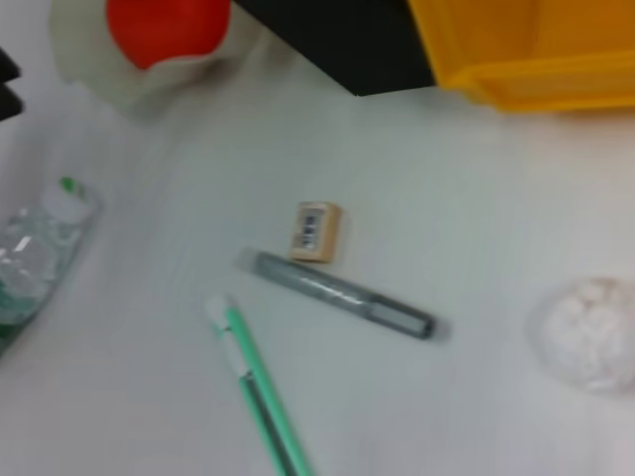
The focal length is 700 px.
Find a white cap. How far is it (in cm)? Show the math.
Position in the image: (65, 201)
Opposite edges: (54, 184), (80, 223)
Size in pixels = sqrt((80 - 54)^2 + (223 - 184)^2) = 47 px
Actual size: about 3.0 cm
Depth = focal length * actual size / size in pixels = 700 * 3.0 / 47 = 44.7 cm
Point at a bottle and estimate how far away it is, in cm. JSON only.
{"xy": [31, 245], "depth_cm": 45.6}
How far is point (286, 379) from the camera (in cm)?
36.8
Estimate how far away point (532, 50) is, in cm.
34.8
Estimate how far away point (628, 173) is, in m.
0.308
